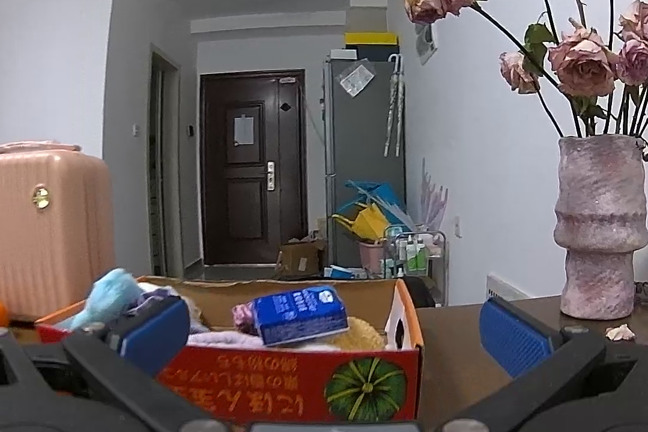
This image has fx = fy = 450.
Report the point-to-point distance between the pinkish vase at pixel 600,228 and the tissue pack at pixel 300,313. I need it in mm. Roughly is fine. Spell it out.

Three hundred eighty-two millimetres.

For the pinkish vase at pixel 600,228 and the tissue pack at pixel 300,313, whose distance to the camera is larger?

The pinkish vase.

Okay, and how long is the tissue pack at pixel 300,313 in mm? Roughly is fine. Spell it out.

Seventy-eight millimetres.

